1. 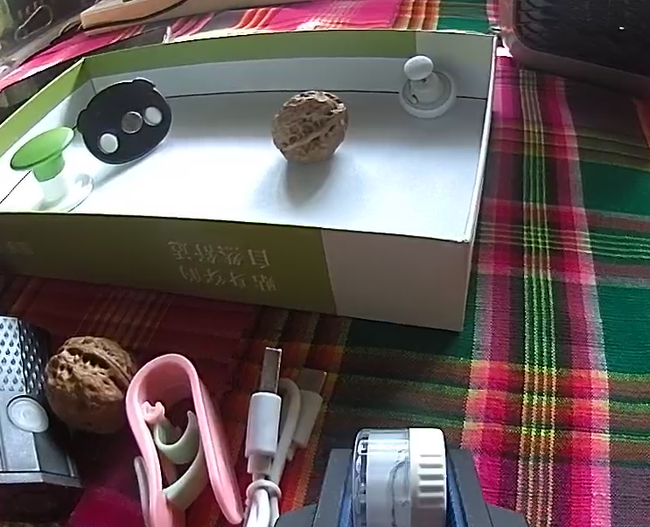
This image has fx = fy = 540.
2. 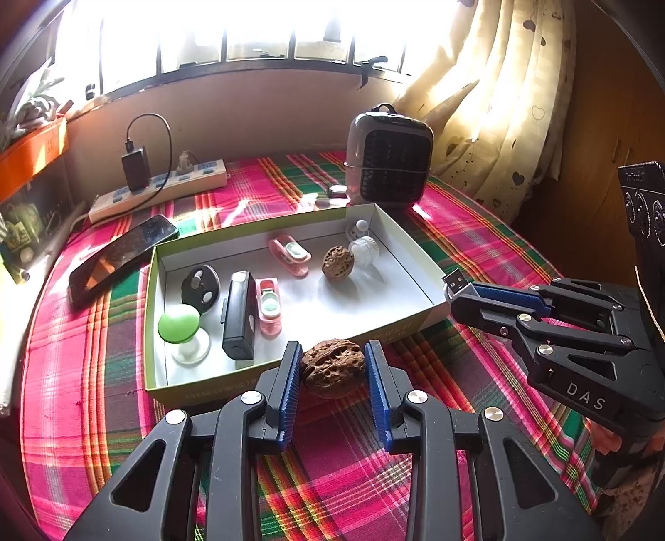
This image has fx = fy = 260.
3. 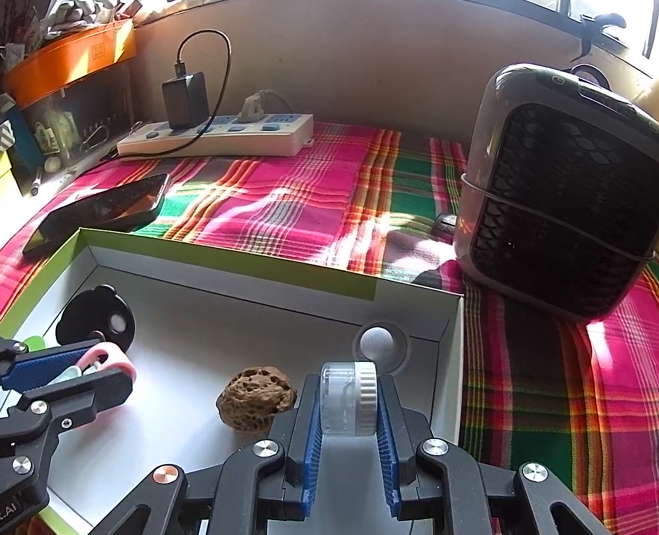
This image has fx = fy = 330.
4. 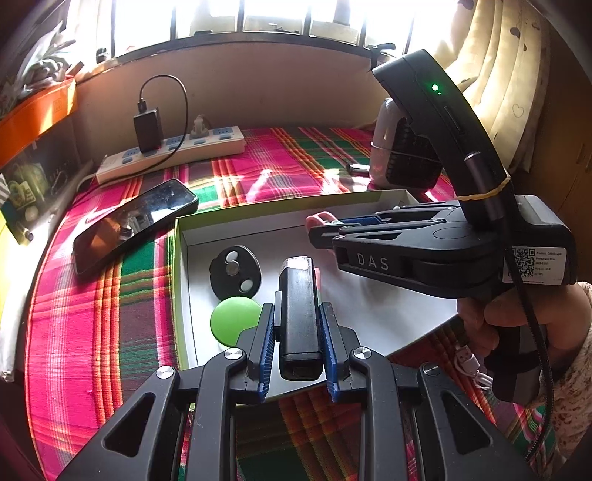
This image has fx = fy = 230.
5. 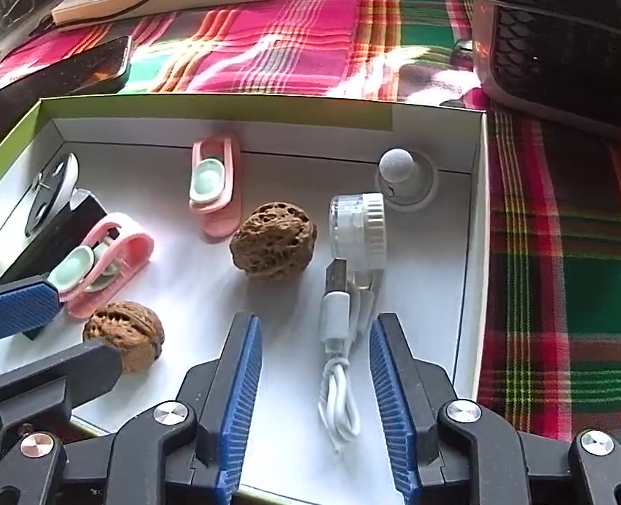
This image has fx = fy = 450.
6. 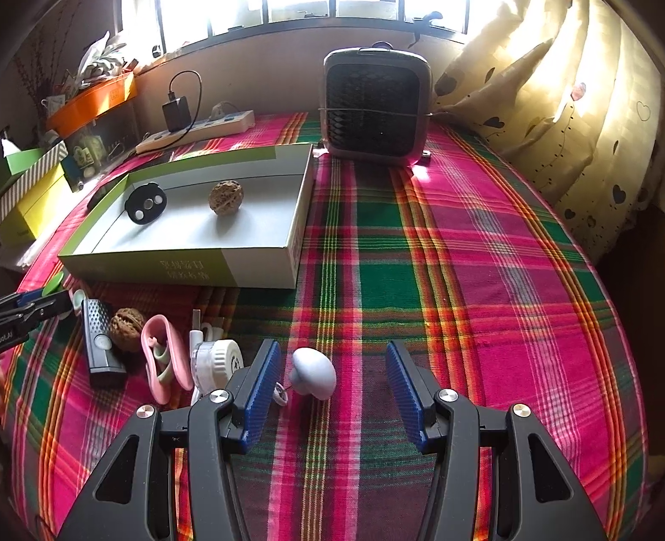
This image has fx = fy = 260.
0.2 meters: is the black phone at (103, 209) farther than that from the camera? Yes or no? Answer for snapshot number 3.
Yes
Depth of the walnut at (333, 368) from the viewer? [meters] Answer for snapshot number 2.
Close to 0.102 meters.
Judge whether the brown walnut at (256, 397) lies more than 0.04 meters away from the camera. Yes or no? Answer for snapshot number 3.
Yes
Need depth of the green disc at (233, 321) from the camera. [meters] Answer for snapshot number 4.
The green disc at (233, 321) sits about 0.122 meters away.
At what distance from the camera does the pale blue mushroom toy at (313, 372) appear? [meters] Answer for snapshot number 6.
About 0.102 meters.
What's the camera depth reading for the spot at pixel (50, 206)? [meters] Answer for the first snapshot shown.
Somewhere near 0.229 meters.
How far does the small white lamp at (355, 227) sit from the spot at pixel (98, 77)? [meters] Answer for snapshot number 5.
It's about 0.231 meters.
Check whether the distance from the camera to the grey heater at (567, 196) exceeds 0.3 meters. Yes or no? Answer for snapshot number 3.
No
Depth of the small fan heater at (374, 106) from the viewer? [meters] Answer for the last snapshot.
Close to 0.220 meters.
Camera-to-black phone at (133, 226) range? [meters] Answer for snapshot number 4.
Estimated at 0.191 meters.
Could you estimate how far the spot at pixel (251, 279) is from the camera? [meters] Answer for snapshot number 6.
Approximately 0.149 meters.
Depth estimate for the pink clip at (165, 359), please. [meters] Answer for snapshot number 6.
Somewhere near 0.113 meters.
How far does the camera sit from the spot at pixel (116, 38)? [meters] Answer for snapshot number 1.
0.453 meters from the camera.
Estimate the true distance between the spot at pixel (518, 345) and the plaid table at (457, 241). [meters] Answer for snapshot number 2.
Roughly 0.247 meters in a straight line.
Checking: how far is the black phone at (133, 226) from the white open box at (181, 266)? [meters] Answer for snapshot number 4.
Roughly 0.096 meters in a straight line.
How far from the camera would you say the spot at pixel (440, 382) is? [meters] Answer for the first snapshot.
It's about 0.141 meters away.
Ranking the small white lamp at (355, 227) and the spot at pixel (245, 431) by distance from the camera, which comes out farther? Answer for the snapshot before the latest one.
The small white lamp at (355, 227) is deeper.
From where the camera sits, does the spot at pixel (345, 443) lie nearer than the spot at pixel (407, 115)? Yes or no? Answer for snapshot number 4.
No
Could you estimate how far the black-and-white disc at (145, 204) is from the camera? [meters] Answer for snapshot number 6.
It's roughly 0.202 meters from the lens.
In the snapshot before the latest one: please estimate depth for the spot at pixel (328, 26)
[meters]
It's about 0.290 meters away.
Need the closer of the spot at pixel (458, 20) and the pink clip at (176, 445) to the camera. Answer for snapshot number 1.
The closer one is the pink clip at (176, 445).
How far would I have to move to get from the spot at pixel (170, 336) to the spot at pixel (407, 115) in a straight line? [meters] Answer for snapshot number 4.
It comes to 0.194 meters.
